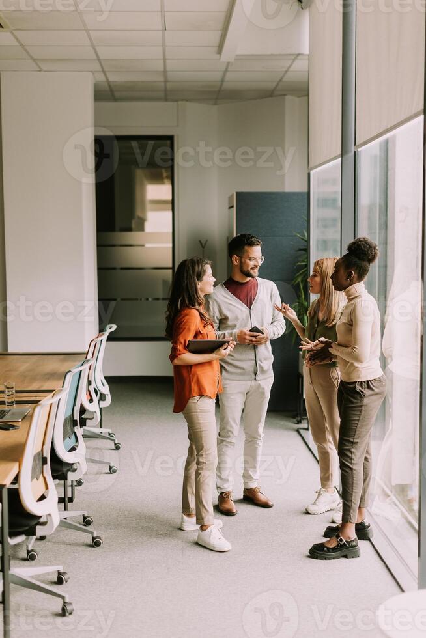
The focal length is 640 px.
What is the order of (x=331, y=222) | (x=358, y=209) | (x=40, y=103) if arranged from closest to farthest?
(x=358, y=209) → (x=331, y=222) → (x=40, y=103)

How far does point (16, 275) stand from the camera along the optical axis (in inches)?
276

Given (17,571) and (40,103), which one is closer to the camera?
(17,571)

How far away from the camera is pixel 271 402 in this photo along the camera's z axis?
6926 mm

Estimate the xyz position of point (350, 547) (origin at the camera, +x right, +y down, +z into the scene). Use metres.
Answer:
(0.74, 1.24, 3.46)

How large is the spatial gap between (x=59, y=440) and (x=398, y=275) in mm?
2106

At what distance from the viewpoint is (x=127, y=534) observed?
3.85 metres

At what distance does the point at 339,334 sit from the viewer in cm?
343

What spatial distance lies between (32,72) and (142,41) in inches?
60.7

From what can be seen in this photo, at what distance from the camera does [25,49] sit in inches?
241

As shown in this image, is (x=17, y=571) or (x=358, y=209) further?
(x=358, y=209)

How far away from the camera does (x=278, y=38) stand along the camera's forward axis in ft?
19.3

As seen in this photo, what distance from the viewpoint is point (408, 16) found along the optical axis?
3037mm

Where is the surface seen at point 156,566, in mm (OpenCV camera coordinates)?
(-304, 1319, 3416)

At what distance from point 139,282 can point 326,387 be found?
507 cm

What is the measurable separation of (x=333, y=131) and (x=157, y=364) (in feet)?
15.5

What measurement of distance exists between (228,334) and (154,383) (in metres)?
4.76

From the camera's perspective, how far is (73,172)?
22.9 ft

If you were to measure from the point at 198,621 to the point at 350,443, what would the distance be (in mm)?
1150

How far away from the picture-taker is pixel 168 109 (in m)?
8.30

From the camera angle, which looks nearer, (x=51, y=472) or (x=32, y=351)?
(x=51, y=472)

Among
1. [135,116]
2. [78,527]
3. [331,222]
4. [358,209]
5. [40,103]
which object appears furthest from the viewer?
[135,116]

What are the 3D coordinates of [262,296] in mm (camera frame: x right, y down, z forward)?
(324, -146, 4164)
